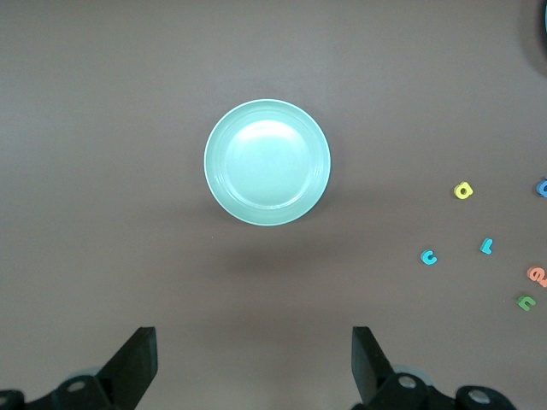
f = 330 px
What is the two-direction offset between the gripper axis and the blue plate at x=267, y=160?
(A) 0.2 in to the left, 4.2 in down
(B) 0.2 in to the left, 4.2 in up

B

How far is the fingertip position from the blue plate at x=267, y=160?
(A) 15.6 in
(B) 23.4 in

A

